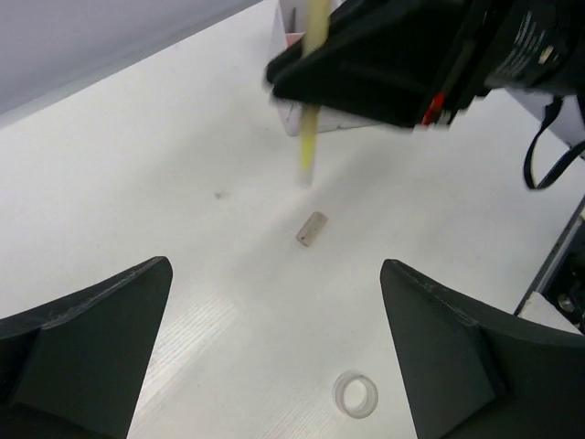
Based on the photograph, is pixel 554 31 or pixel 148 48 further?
pixel 148 48

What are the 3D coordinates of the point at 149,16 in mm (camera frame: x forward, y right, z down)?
(558, -220, -329)

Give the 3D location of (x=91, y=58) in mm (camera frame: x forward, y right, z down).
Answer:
(538, -300, -255)

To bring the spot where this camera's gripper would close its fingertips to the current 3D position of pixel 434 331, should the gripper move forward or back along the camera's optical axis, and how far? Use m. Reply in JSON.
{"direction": "back", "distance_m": 0.053}

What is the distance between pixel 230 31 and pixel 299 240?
40.2 centimetres

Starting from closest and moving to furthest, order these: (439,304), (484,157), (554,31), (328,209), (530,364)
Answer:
1. (530,364)
2. (439,304)
3. (554,31)
4. (328,209)
5. (484,157)

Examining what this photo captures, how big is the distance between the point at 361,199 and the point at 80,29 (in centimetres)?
47.1

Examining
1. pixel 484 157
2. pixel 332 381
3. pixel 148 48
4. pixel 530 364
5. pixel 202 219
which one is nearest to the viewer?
pixel 530 364

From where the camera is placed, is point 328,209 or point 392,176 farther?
point 392,176

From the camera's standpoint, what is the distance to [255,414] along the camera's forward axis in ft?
1.390

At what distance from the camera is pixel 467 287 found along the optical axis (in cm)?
55.2

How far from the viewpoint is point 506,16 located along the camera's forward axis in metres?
0.154

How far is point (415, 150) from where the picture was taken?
2.061 feet

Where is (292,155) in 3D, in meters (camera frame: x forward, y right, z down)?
(0.566, 0.007, -0.111)

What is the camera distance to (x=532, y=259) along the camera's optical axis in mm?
601

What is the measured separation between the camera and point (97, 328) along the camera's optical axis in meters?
0.094

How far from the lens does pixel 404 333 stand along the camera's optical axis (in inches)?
4.76

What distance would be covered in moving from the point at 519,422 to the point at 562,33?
19.4 centimetres

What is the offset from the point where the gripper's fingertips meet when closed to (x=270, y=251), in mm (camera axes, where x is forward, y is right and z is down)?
(352, -21, 19)

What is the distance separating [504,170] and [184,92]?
1.921ft

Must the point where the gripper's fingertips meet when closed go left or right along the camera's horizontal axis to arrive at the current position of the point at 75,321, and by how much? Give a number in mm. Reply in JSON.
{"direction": "left", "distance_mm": 45}

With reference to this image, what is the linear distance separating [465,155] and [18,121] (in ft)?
2.350

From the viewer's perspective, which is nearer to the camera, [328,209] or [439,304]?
[439,304]

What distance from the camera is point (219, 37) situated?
621 mm

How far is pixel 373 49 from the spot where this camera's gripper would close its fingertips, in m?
0.107

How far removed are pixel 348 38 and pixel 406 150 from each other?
49.8 cm

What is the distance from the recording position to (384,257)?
538mm
